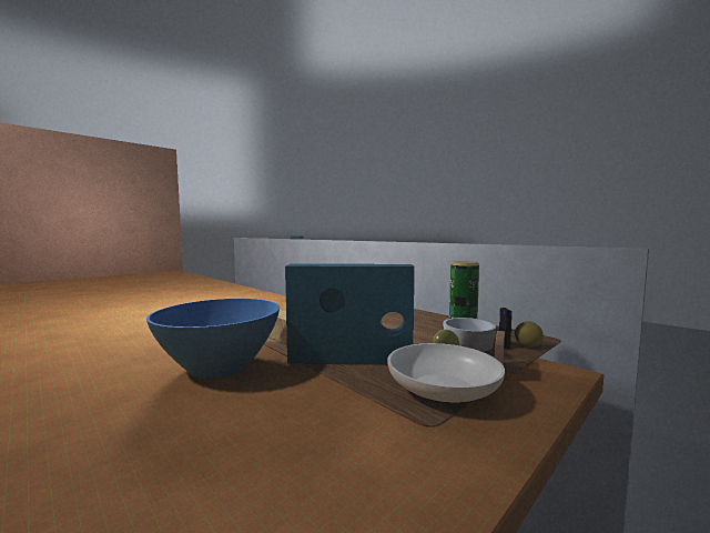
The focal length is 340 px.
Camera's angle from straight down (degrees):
84
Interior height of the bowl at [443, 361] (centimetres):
3.1
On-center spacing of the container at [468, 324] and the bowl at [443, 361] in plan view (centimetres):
18.8
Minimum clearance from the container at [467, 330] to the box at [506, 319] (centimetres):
1.1
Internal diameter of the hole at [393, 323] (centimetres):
3.5
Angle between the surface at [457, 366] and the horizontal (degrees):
33
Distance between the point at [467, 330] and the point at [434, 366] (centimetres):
11.3
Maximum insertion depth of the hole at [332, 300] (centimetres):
0.8
